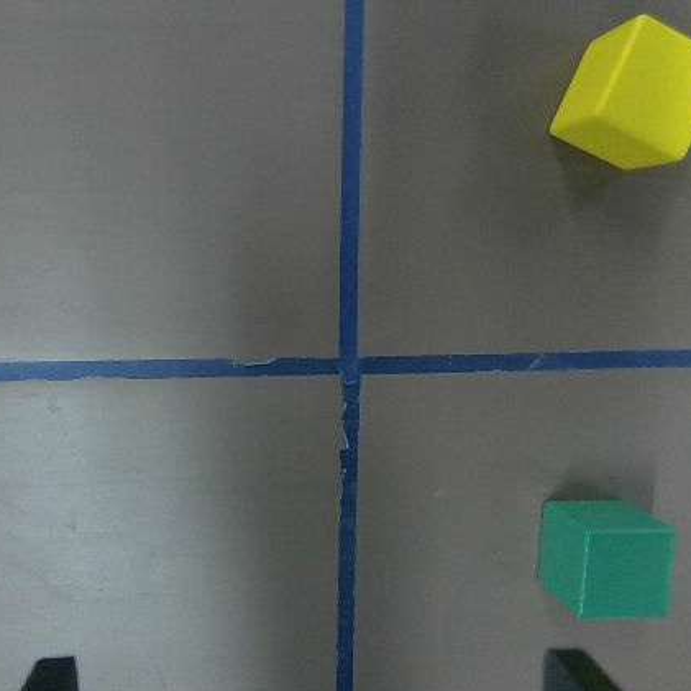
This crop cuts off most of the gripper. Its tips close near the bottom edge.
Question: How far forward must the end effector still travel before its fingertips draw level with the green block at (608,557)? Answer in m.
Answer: 0.23 meters

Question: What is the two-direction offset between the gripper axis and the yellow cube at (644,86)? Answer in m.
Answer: Right: 0.17 meters, up: 0.18 meters

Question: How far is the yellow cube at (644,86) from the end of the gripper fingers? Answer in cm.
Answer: 32 centimeters

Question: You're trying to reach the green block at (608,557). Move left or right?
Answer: Right

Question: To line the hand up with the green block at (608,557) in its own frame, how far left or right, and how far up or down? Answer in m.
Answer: Right: 0.17 meters, down: 0.05 meters

